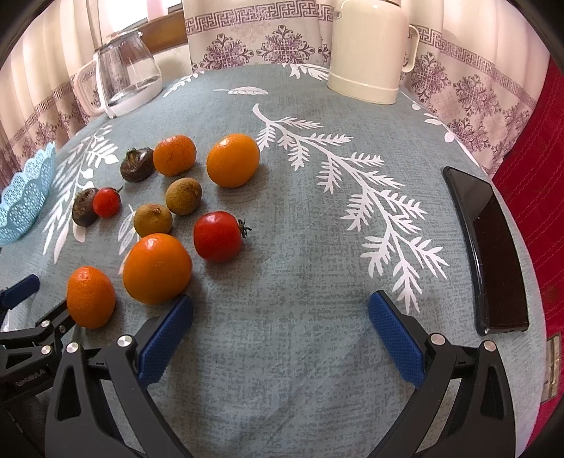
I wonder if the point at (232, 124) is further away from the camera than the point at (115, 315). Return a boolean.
True
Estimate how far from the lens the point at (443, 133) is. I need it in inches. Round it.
9
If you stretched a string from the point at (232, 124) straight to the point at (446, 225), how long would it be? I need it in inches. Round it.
9
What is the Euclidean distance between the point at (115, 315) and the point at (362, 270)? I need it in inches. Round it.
6
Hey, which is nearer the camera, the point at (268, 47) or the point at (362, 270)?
point at (362, 270)
